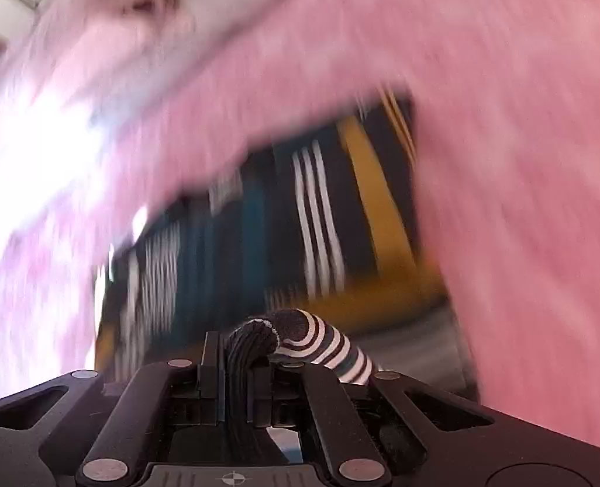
Where in the image do you see any blanket, and how far from the camera (in inches)? (555,128), 12 inches
Find the distance between the point at (466,285) and the point at (407,392). I need it in inches. A rough figure will do. 10 inches
